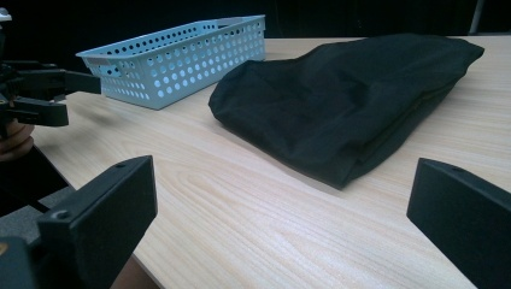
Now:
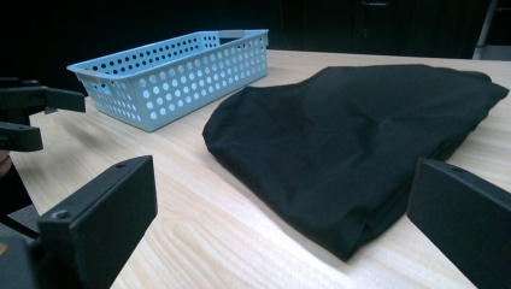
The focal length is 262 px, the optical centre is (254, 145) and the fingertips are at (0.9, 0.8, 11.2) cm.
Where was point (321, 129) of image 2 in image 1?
[317, 94]
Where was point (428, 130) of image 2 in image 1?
[412, 84]
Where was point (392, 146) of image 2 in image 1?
[380, 98]
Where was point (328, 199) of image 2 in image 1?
[324, 142]
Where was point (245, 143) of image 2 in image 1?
[248, 108]
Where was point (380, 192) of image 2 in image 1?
[369, 131]
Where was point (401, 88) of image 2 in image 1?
[389, 54]
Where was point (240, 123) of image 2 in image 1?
[243, 92]
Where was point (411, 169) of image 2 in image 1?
[397, 112]
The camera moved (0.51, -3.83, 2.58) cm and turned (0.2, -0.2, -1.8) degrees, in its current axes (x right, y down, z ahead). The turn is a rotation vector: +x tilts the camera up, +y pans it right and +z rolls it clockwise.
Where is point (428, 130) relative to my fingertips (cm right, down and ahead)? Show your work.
In image 1: (412, 84)
Lens distortion: small
Without the rotation = (412, 84) rotated by (-0.2, 0.2, 1.8) degrees = (415, 90)
Shift in y = 90 − 130 = -40 px
Pixels from centre = 90 − 145 = -55 px
Depth = (focal length × move down − pixels from centre × move ahead) / shift = (262 × (-3.83) − (-55) × 2.58) / (-40) = (-1003.46 − (-141.9)) / (-40) = -861.56 / (-40) = 21.5 cm
Right of the camera = (x − centre x) × depth / focal length = (428 − 254) × 21.5 / 262 = 14.3 cm
Down from the camera = (y − centre y) × depth / focal length = (130 − 145) × 21.5 / 262 = -1.2 cm
Offset = (right, down, depth) − fingertips = (14.3, -1.2, 21.5) − (0.9, 0.8, 11.2) = (13.4, -2.0, 10.3) cm
Would the fingertips close on that exact spot? no
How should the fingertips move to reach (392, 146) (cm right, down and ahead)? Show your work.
In image 1: (380, 98)
Lens distortion: small
Without the rotation = (380, 98) rotated by (-0.2, 0.2, 1.8) degrees = (382, 103)
Shift in y = 103 − 146 = -43 px
Pixels from centre = 103 − 145 = -42 px
Depth = (focal length × move down − pixels from centre × move ahead) / shift = (262 × (-3.83) − (-42) × 2.58) / (-43) = (-1003.46 − (-108.36)) / (-43) = -895.1 / (-43) = 20.8 cm
Right of the camera = (x − centre x) × depth / focal length = (392 − 254) × 20.8 / 262 = 11.0 cm
Down from the camera = (y − centre y) × depth / focal length = (146 − 145) × 20.8 / 262 = 0.1 cm
Offset = (right, down, depth) − fingertips = (11.0, 0.1, 20.8) − (0.9, 0.8, 11.2) = (10.1, -0.7, 9.6) cm
Would the fingertips close on that exact spot? no
